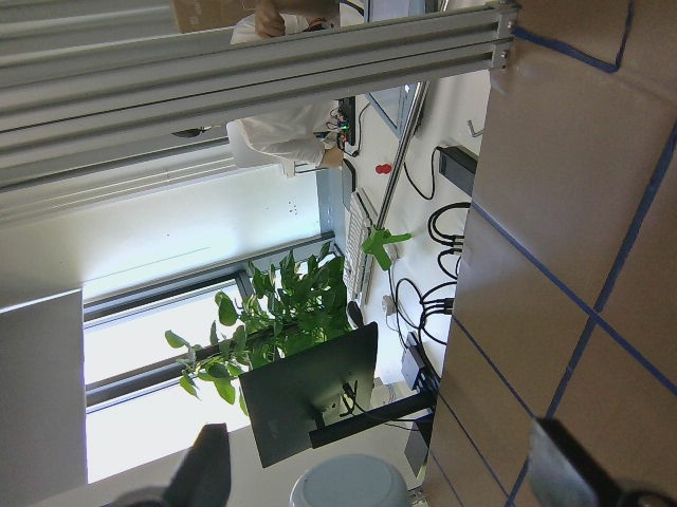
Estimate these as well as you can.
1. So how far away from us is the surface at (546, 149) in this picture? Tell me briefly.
Approximately 53.7 cm.
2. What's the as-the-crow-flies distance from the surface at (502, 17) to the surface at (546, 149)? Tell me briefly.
Looks like 14.5 cm.
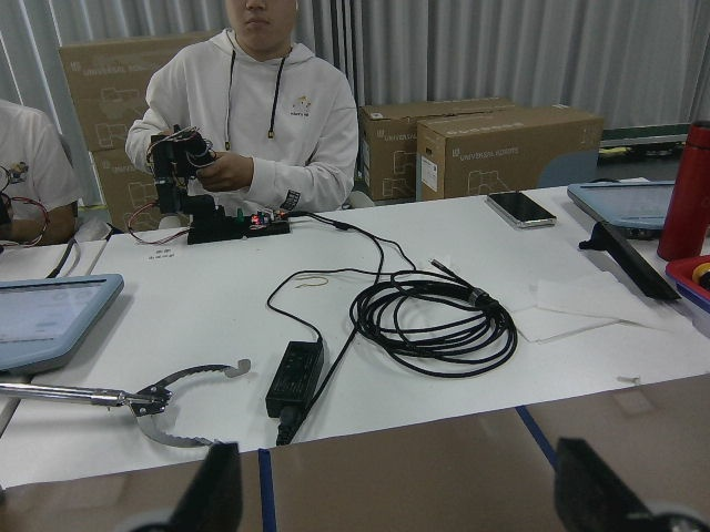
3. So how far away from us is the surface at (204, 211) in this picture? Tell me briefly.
Approximately 99.6 cm.
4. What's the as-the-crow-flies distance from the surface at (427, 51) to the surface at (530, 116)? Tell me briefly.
Looks like 78.9 cm.
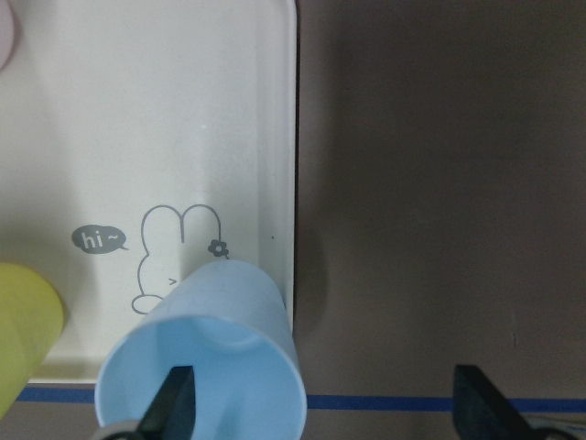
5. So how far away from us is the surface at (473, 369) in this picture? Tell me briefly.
Approximately 13.9 cm.
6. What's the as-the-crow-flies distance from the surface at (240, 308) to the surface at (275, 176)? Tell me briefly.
Looks like 7.7 cm.
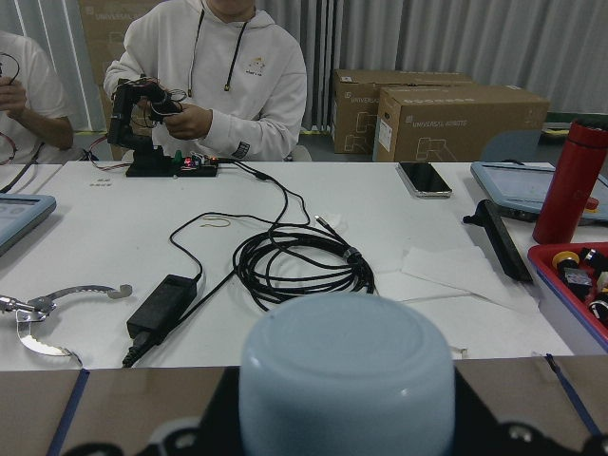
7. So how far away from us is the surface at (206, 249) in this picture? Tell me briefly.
Approximately 75.6 cm.
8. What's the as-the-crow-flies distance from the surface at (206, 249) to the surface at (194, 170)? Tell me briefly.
Looks like 29.8 cm.
